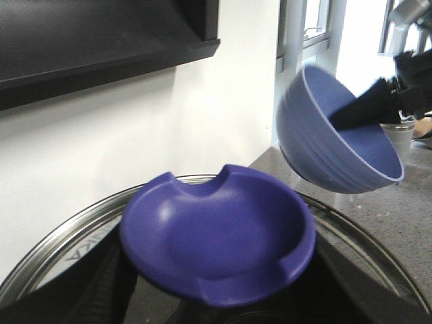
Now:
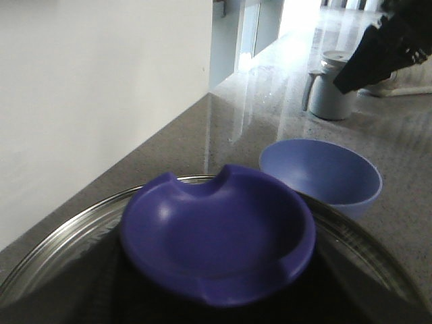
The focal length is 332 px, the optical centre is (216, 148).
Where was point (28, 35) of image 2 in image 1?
[153, 122]
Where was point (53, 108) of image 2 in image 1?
[163, 169]
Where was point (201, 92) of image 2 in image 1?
[264, 146]
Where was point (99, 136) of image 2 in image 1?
hidden
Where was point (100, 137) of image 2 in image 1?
hidden
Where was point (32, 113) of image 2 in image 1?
[151, 173]
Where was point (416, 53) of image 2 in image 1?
out of view
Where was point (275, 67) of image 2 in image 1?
hidden
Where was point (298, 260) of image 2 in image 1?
on the gripper
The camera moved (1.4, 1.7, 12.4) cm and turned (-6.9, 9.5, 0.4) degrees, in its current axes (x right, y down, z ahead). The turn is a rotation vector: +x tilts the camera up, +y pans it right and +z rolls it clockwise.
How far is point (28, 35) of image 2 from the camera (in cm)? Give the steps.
Match in image 1: (153, 122)
Lens distortion: small
Corrected for the turn = (153, 122) rotated by (6.9, -9.5, -0.4) degrees = (91, 80)
Parallax in x = 91 − 28 = 63 px
Pixels from centre = 91 − 216 = -125 px
Depth = (focal length × move right − pixels from centre × move ahead) / parallax = (332 × 1.4 − (-125) × 12.4) / 63 = (464.8 − (-1550)) / 63 = 2014.8 / 63 = 32.0 cm
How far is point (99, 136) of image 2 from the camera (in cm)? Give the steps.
Match in image 1: hidden, so can't triangulate
Depth ≈ 46.1 cm
